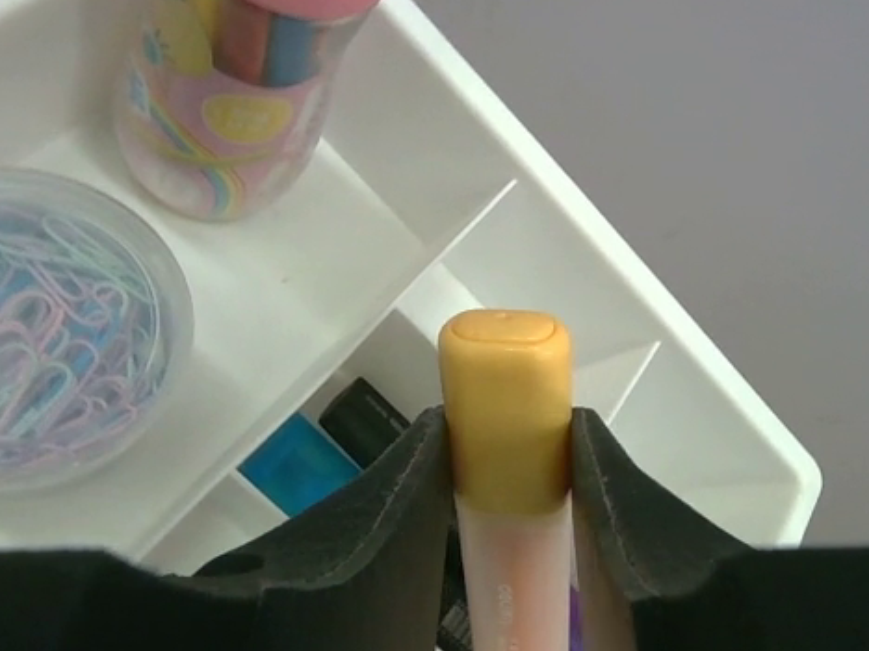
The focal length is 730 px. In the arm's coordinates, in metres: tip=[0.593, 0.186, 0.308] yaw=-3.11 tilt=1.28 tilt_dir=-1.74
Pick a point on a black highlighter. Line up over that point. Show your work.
Black highlighter: at (364, 418)
Spot straight below the gripper: (510, 424)
Error right in the image ≈ -0.010 m
Error up in the image ≈ 0.012 m
Image right, in the arm's axes = (cos(yaw), sin(yaw)) = (cos(-3.11), sin(-3.11)) = (-1.000, -0.032)
Image up, in the arm's axes = (-sin(yaw), cos(yaw)) = (0.032, -1.000)
Move = error right × image right + error up × image up = -0.010 × (-1.000, -0.032) + 0.012 × (0.032, -1.000) = (0.010, -0.012) m
Goal = tip + move = (0.593, 0.186) + (0.010, -0.012) = (0.603, 0.174) m
Distance to move = √(0.010² + (-0.012)²) = 0.016 m
Lined up before the move (within 0.02 m)? 0.016 < 0.02, so yes
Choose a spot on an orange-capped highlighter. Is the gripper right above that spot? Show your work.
Orange-capped highlighter: at (507, 512)
Spot straight below the gripper: (510, 424)
Error right in the image ≈ -0.003 m
Error up in the image ≈ -0.018 m
Image right, in the arm's axes = (cos(yaw), sin(yaw)) = (cos(-3.11), sin(-3.11)) = (-1.000, -0.032)
Image up, in the arm's axes = (-sin(yaw), cos(yaw)) = (0.032, -1.000)
Move = error right × image right + error up × image up = -0.003 × (-1.000, -0.032) + (-0.018) × (0.032, -1.000) = (0.002, 0.018) m
Goal = tip + move = (0.593, 0.186) + (0.002, 0.018) = (0.595, 0.204) m
Distance to move = √(0.002² + 0.018²) = 0.018 m
Lined up (within 0.02 m)? 0.018 < 0.02, so yes
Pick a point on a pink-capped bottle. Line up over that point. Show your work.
Pink-capped bottle: at (266, 47)
Spot straight below the gripper: (510, 424)
Error right in the image ≈ -0.057 m
Error up in the image ≈ 0.066 m
Image right, in the arm's axes = (cos(yaw), sin(yaw)) = (cos(-3.11), sin(-3.11)) = (-1.000, -0.032)
Image up, in the arm's axes = (-sin(yaw), cos(yaw)) = (0.032, -1.000)
Move = error right × image right + error up × image up = -0.057 × (-1.000, -0.032) + 0.066 × (0.032, -1.000) = (0.059, -0.064) m
Goal = tip + move = (0.593, 0.186) + (0.059, -0.064) = (0.652, 0.122) m
Distance to move = √(0.059² + (-0.064)²) = 0.087 m
Lined up before the move (within 0.02 m)? 0.087 ≥ 0.02, so no
